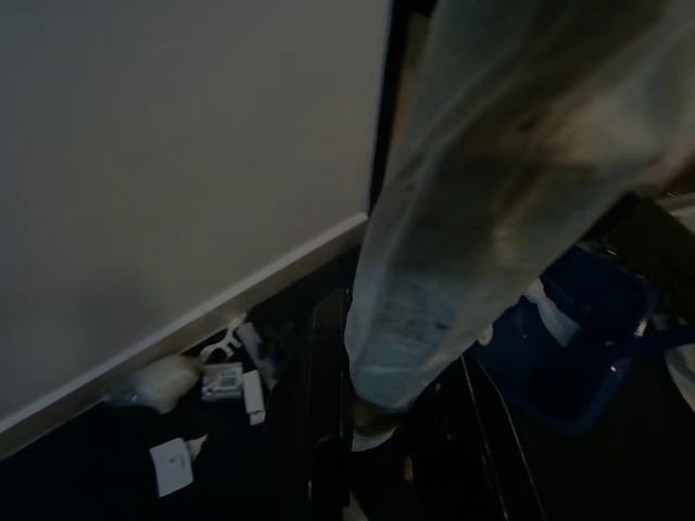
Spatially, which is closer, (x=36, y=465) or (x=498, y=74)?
(x=498, y=74)

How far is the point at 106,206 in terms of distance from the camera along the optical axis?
1.090ft

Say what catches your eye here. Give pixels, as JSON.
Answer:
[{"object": "dustpan", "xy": [588, 337]}]

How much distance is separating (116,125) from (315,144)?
18.0 centimetres

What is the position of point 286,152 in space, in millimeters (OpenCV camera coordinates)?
(-60, -98, 404)

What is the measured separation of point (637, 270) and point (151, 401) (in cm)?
65.8

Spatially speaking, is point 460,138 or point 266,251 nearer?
point 460,138

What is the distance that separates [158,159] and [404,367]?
12.50 inches

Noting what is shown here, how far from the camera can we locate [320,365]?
71 millimetres

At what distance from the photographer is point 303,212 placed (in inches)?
19.47

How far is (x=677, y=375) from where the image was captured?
56.1 centimetres

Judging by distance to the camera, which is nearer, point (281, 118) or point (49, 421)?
point (281, 118)

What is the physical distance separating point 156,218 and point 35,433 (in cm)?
31.9

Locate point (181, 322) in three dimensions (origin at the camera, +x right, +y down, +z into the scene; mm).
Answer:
(-196, 73, 509)

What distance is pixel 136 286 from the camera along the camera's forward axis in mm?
422

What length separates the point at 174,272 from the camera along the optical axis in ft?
1.445

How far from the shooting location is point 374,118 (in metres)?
0.440

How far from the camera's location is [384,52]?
1.225 feet
